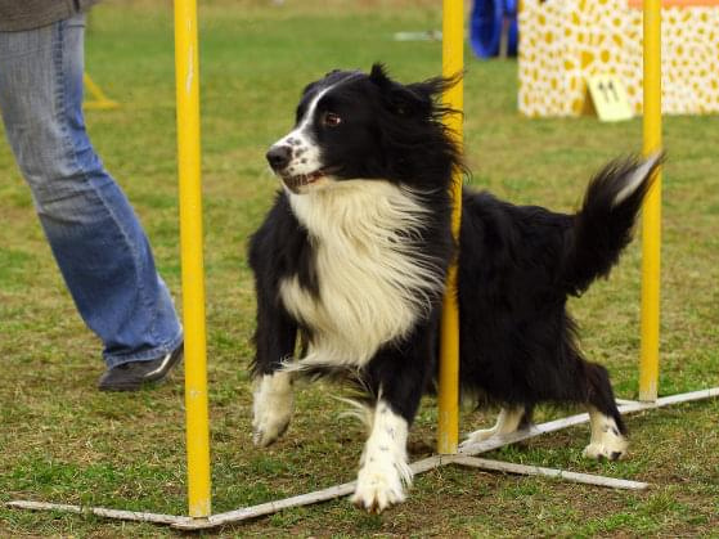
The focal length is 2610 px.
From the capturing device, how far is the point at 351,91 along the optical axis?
21.8 feet

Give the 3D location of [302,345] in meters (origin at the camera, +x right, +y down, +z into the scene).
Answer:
(-0.15, 0.21, 7.09)

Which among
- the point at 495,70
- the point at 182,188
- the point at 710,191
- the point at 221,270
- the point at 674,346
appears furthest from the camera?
the point at 495,70

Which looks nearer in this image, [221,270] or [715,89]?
[221,270]

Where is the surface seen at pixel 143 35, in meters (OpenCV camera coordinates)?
(-3.69, -4.00, 44.59)

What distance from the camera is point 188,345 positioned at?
5874 millimetres

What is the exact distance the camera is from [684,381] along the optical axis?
8.85 metres

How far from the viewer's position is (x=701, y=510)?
246 inches

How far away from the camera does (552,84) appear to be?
2449 cm

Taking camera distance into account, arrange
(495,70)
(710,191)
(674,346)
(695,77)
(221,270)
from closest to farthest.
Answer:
(674,346) < (221,270) < (710,191) < (695,77) < (495,70)

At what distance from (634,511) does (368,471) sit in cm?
64

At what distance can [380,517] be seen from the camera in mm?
6234

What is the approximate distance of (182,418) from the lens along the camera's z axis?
8147mm

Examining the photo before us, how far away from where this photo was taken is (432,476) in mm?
6989

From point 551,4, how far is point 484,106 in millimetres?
3077

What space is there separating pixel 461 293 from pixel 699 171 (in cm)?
1126

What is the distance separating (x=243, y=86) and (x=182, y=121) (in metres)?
23.7

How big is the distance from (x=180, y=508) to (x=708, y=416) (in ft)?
7.02

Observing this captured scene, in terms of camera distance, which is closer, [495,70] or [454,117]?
[454,117]

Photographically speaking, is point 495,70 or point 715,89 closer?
point 715,89

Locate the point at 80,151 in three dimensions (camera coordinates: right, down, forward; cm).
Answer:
(-89, -38, 837)

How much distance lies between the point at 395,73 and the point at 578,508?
78.6ft

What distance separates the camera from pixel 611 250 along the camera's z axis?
7302 mm
